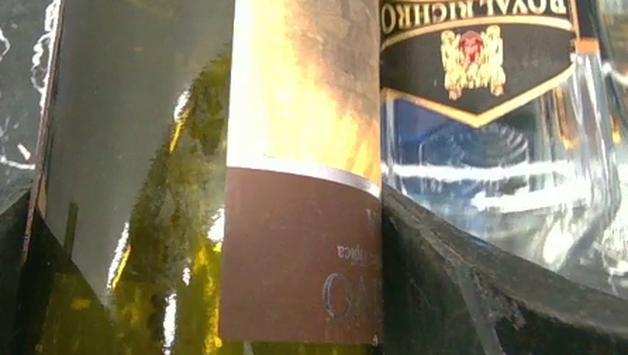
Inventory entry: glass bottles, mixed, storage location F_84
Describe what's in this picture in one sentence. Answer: A close-up of a green glass bottle with a brown and golden label next to a clear glass bottle with a black label, with a dark gripper-like shape at the lower right.
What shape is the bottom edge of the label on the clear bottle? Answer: It comes down to a point, like a wide V.
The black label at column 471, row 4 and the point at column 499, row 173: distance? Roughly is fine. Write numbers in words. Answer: forty-nine millimetres
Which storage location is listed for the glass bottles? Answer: F_84
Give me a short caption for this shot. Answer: Two glass bottles up close
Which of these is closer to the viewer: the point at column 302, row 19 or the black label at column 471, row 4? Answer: the point at column 302, row 19
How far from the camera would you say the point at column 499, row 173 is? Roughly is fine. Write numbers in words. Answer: one hundred seventy-six millimetres
